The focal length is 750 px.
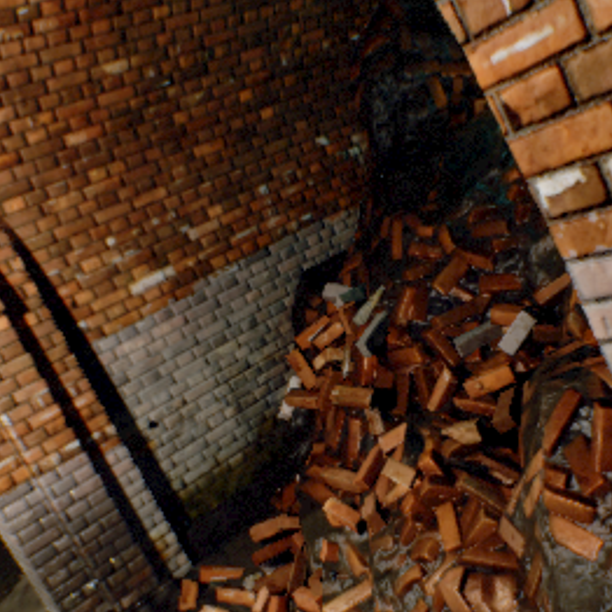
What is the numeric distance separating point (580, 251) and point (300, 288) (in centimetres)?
479

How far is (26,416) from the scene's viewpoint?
500 centimetres

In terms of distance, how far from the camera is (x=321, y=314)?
19.4ft

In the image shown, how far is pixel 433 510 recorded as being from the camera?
4153 millimetres

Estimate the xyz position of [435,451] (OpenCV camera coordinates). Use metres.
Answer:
(0.78, 0.89, 4.34)

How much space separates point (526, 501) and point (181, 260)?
3418 millimetres

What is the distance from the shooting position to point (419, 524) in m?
4.17

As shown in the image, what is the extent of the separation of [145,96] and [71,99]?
0.57m

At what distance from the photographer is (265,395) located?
6245 millimetres

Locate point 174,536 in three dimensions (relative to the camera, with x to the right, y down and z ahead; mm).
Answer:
(-961, 1726, 5493)

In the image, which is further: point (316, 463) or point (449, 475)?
point (316, 463)

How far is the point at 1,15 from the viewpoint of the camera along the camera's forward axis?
4809 mm

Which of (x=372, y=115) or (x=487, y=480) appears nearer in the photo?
(x=487, y=480)

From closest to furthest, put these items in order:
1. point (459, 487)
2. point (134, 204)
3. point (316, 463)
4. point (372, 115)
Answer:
point (459, 487) → point (316, 463) → point (134, 204) → point (372, 115)

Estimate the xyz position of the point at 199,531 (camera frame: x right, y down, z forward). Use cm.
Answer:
(-80, 175, 569)

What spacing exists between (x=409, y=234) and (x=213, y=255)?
167cm

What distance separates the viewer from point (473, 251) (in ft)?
16.4

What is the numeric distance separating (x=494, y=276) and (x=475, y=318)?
12.2 inches

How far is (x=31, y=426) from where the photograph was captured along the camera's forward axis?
5.01 metres

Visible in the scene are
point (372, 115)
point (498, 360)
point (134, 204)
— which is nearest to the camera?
point (498, 360)

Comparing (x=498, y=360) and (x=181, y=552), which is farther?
(x=181, y=552)

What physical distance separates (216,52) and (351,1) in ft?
4.78

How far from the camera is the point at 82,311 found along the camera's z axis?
553 cm
